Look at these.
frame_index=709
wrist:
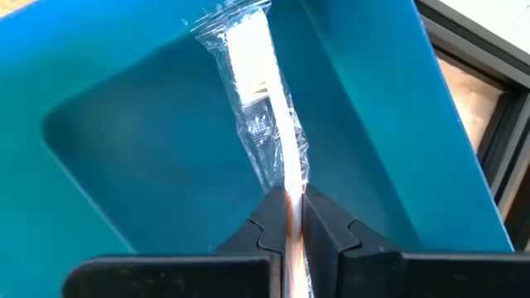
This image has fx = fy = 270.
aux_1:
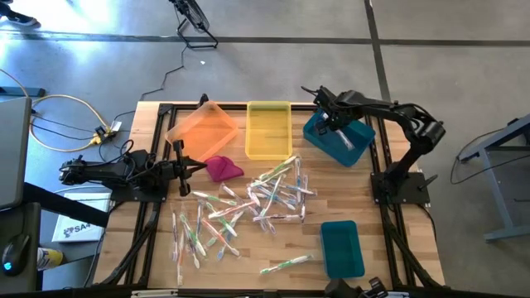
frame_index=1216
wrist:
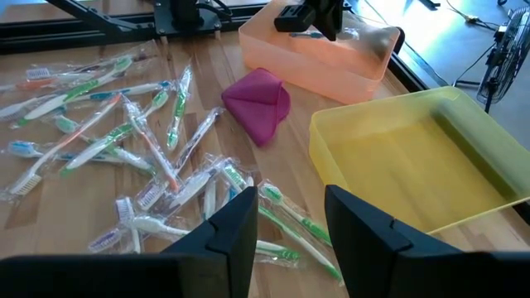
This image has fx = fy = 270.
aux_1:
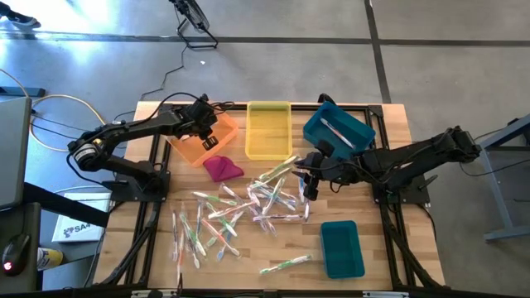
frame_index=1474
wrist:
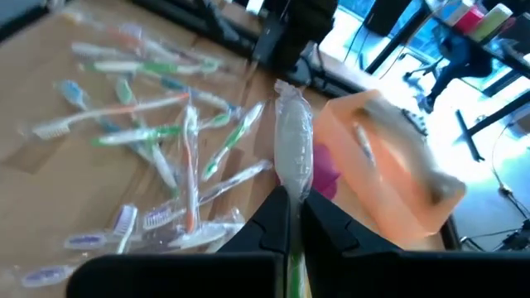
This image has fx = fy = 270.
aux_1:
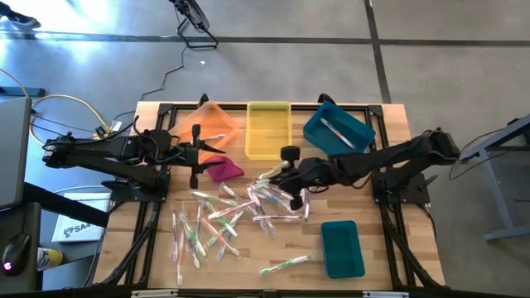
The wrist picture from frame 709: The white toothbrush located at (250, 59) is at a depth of 0.117 metres.
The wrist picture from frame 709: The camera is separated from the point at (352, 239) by 0.062 metres.
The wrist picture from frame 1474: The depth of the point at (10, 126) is 0.283 metres.
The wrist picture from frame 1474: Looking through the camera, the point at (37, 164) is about 0.273 metres away.
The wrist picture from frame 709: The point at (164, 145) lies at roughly 0.152 metres from the camera.
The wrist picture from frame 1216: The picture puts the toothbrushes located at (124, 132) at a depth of 0.374 metres.
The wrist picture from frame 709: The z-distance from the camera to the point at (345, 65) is 0.162 metres.
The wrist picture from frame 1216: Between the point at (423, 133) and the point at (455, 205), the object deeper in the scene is the point at (423, 133).
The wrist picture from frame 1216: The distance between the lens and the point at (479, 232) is 0.333 metres.
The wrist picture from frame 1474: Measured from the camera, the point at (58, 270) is 0.228 metres away.
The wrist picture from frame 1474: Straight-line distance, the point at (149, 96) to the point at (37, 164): 0.151 metres.
